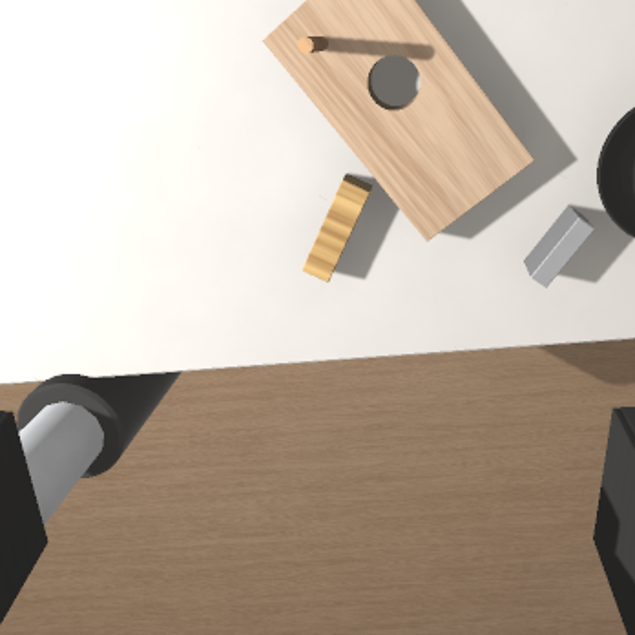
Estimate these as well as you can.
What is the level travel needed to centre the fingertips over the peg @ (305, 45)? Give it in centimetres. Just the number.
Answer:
7.4
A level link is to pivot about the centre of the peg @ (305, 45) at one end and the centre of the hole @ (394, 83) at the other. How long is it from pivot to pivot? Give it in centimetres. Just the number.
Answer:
5.3
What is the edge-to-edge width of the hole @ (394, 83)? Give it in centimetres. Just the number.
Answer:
3.5
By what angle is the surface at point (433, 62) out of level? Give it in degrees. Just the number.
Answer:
0
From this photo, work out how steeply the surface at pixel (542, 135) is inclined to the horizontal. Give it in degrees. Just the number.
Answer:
0
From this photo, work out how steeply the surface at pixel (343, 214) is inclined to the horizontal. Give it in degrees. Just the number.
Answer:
0
